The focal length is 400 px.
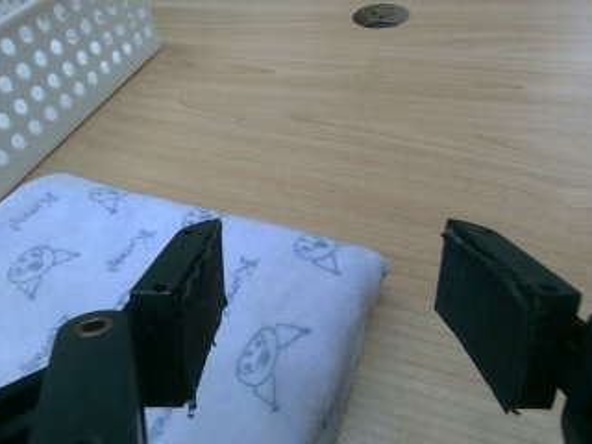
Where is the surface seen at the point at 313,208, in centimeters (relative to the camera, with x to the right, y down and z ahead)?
(0.9, -0.7, 21.3)

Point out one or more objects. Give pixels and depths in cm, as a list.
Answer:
- towel (74, 259): 17.8 cm

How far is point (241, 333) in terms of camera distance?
0.469 ft

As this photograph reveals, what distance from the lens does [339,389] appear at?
0.132 m

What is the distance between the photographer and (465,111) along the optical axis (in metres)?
0.251

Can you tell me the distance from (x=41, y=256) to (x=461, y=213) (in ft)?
0.651

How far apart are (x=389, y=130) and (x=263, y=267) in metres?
0.134

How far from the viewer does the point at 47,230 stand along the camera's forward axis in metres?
0.188

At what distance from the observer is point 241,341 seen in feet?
0.461

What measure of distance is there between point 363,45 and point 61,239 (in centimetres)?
25.7

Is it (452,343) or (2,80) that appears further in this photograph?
(2,80)

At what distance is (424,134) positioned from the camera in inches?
9.51

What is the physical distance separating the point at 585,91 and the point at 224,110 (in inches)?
9.23

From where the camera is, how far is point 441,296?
98mm

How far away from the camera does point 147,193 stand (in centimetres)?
23.6

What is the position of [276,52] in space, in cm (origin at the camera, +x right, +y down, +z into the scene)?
(-1.6, -13.9, 32.9)

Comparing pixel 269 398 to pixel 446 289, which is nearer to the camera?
pixel 446 289

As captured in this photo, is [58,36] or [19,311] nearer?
[19,311]
